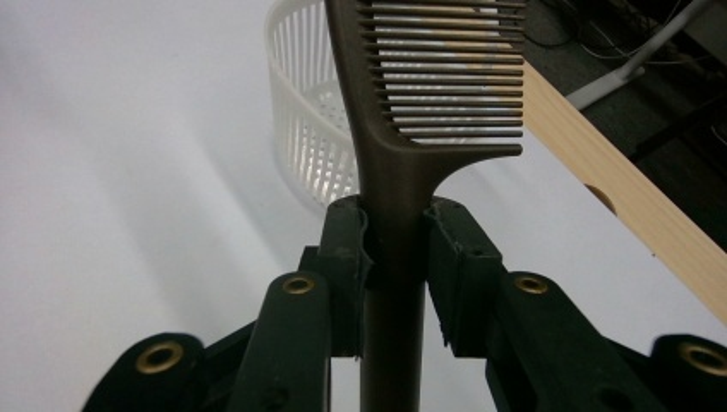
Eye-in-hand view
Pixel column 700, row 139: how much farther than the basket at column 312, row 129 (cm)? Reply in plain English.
Just about 62.4 cm.
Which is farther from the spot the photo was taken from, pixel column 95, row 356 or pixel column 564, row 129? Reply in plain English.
My answer is pixel column 564, row 129.
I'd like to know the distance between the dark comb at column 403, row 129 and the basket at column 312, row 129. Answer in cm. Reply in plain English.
Somewhere around 10.9 cm.
